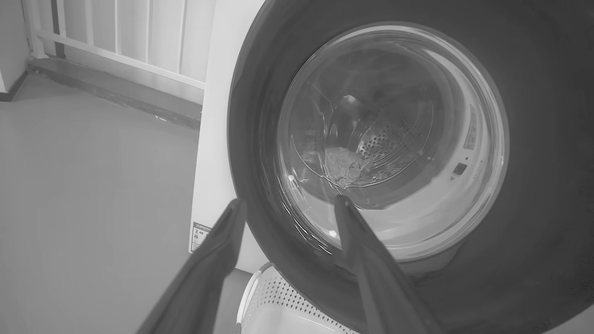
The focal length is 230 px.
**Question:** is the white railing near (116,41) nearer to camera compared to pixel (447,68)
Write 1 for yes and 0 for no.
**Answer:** 0

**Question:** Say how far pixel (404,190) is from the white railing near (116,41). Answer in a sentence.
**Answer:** The estimated distance from the white railing near (116,41) to pixel (404,190) is 1379 millimetres.

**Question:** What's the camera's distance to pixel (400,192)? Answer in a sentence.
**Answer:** The z-distance from the camera to pixel (400,192) is 443 millimetres.

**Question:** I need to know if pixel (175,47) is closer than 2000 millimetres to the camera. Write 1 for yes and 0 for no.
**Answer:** 1

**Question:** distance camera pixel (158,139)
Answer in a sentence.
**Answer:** Pixel (158,139) sits 1001 millimetres from the camera.

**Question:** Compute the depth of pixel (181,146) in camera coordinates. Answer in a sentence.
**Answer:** Pixel (181,146) is at a depth of 1002 millimetres.

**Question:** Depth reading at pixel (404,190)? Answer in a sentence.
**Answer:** The depth of pixel (404,190) is 440 millimetres.

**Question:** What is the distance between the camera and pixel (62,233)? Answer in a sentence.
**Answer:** The distance from the camera to pixel (62,233) is 528 millimetres.

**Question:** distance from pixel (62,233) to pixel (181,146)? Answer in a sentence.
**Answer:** The actual distance between pixel (62,233) and pixel (181,146) is close to 537 millimetres.

